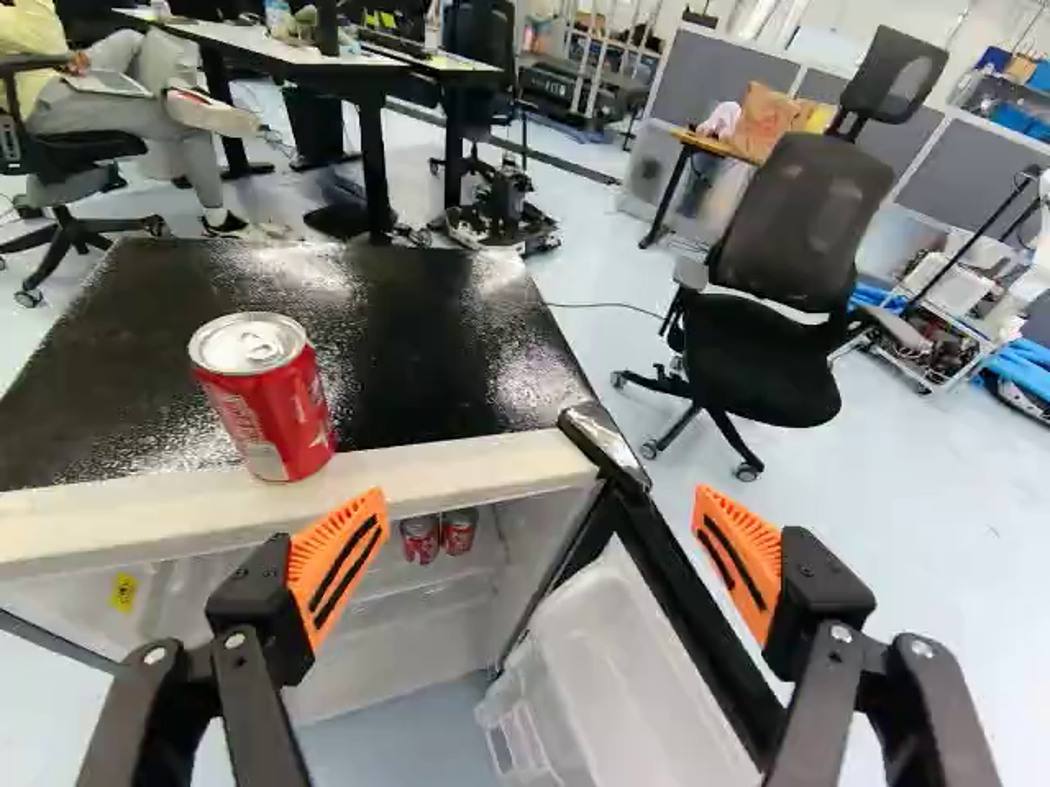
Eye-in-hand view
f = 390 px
[request] I'd like the real length of the red drink can, please. (Unit: mm) A rough figure will do.
[reply] 111 millimetres
[request] Which is closer to where the photo was taken from, the black office chair or the red drink can?
[reply] the red drink can
[request] What distance is there between the red drink can and the desk (mm)? A rough figure will do.
[reply] 1733 millimetres
